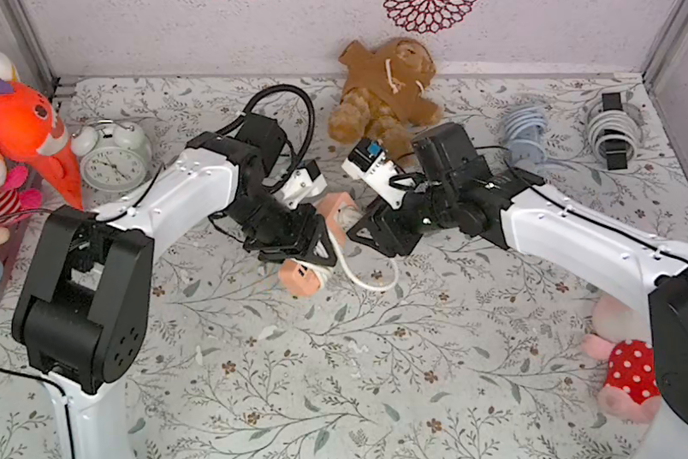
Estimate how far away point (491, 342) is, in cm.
90.6
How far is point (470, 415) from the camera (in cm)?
84.5
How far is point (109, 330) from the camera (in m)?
0.505
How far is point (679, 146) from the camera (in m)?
1.201
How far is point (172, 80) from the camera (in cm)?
124.5
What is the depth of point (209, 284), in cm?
96.8
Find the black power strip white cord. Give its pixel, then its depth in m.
(614, 132), 1.060 m
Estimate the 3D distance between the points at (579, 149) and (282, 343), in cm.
62.9
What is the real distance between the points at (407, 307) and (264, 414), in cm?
25.3
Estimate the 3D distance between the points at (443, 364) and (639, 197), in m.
0.459
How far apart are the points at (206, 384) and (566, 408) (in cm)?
48.5
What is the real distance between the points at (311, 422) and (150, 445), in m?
0.209
